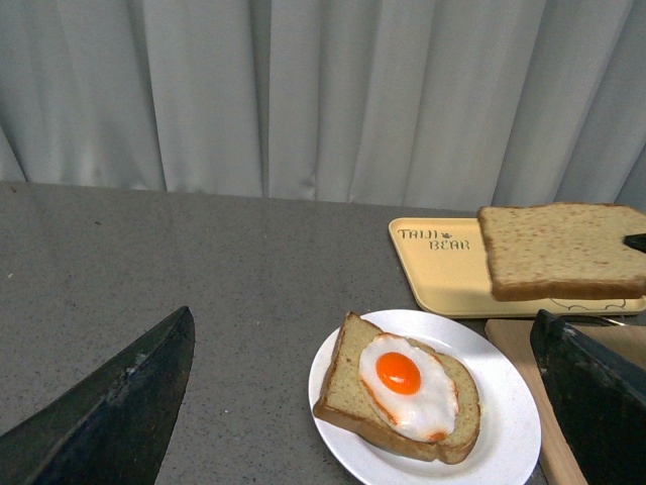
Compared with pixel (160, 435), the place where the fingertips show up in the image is higher.
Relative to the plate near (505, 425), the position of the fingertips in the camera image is higher.
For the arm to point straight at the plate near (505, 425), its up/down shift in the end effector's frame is 24 centimeters down.
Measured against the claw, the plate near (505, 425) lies right.
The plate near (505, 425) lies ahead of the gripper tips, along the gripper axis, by 15 centimeters.
